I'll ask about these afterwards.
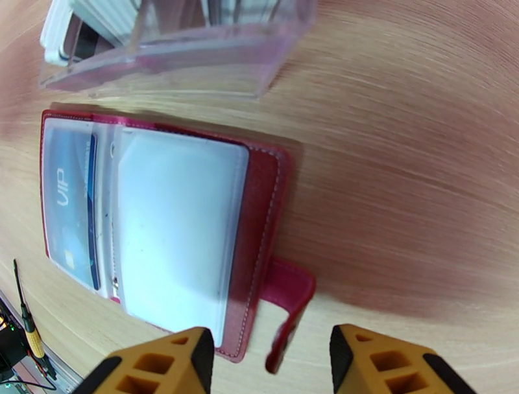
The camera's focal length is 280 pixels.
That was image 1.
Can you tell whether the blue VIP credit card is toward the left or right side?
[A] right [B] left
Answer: B
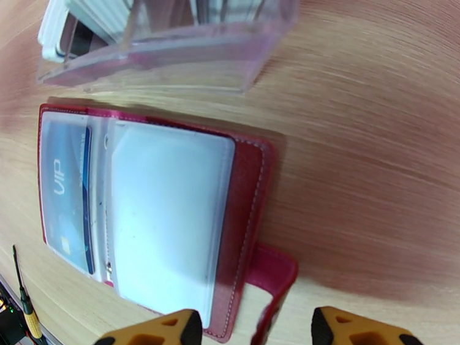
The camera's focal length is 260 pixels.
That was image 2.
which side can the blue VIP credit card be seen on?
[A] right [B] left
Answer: B
